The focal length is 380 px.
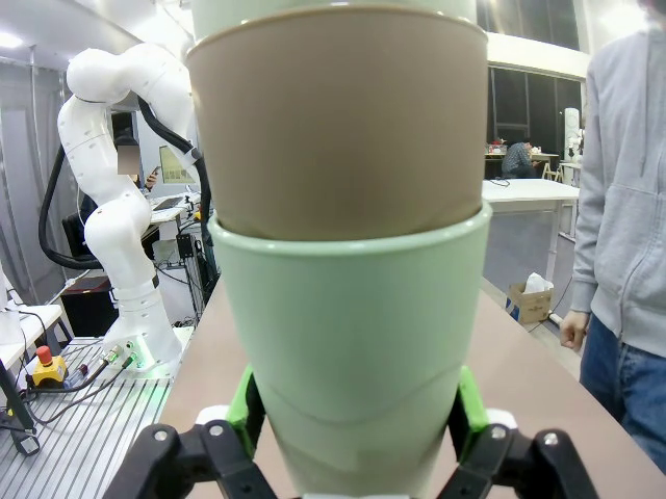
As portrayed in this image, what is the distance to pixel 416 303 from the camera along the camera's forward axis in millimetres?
72

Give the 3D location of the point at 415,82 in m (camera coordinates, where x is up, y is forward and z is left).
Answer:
(0.030, 0.056, -0.014)

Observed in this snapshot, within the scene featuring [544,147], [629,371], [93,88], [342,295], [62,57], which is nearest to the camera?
[342,295]

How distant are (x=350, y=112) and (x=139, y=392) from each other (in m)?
0.85

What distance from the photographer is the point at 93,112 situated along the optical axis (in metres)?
0.61

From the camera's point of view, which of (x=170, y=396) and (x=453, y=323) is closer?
(x=453, y=323)

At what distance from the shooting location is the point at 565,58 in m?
5.25

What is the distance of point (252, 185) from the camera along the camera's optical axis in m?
0.07

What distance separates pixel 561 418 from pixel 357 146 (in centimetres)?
49.6

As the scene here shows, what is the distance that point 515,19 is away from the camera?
16.023 feet

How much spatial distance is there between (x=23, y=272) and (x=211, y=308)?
374.0cm

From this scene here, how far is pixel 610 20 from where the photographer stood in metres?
3.83

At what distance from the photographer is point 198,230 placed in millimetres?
2282

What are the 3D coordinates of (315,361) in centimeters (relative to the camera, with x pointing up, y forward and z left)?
(-2.1, 7.9, 0.4)

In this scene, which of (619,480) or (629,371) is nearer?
(619,480)

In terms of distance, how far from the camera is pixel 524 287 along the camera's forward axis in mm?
2284

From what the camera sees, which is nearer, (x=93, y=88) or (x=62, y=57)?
(x=93, y=88)

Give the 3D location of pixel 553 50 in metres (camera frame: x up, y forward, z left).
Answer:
(3.963, 5.227, -4.083)

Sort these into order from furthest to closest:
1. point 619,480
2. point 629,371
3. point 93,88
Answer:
point 93,88, point 629,371, point 619,480

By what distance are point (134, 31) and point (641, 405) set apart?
195.91 inches

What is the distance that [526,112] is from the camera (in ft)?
20.20

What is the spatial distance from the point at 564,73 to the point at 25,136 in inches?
334.41

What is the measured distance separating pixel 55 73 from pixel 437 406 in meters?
5.50
